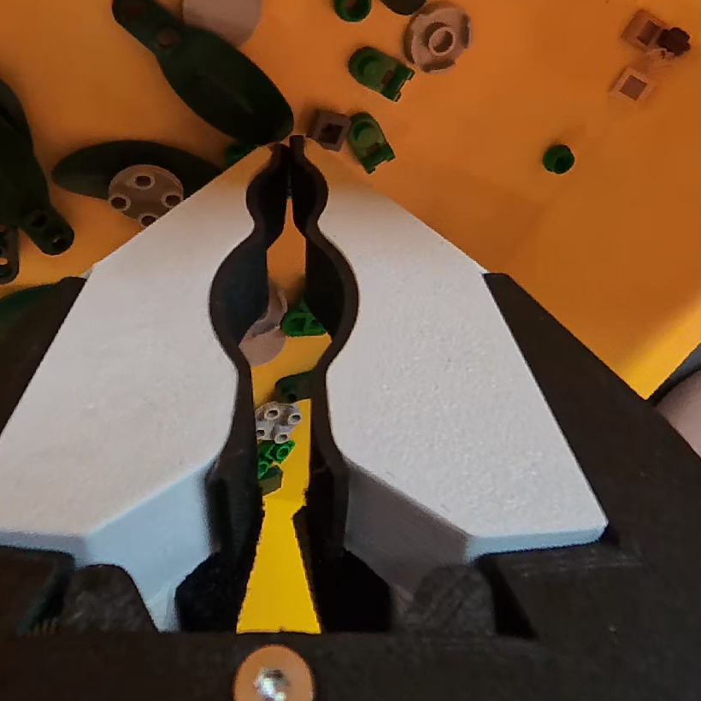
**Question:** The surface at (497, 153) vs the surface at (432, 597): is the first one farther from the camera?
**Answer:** yep

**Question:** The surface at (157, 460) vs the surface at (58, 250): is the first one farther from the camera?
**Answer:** nope

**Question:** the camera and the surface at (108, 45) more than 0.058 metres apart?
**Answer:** yep

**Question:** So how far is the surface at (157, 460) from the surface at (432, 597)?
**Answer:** 0.030 metres

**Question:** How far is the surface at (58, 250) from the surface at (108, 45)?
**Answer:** 0.047 metres

